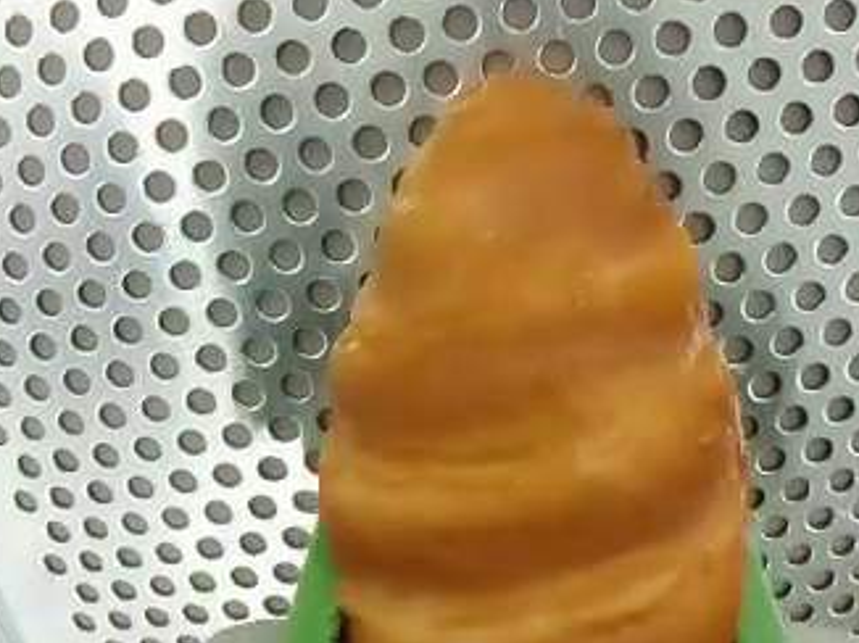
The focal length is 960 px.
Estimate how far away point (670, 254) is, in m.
0.111
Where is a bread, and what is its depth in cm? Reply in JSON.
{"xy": [533, 473], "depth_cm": 10.3}
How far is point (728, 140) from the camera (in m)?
0.135
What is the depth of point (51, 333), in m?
0.141
